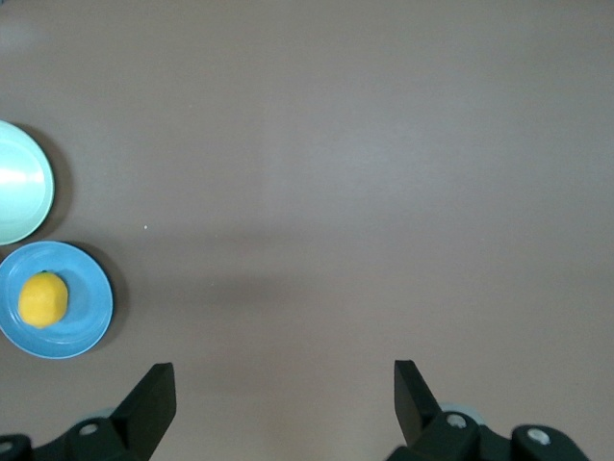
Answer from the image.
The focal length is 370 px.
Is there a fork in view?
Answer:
No, there is no fork in view.
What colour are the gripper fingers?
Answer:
The gripper fingers are black.
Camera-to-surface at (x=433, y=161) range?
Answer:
Around 23.8 in.
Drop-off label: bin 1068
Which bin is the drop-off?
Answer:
Bin 1068
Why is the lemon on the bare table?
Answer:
The lemon is actually on a blue plate, not on the bare surface.
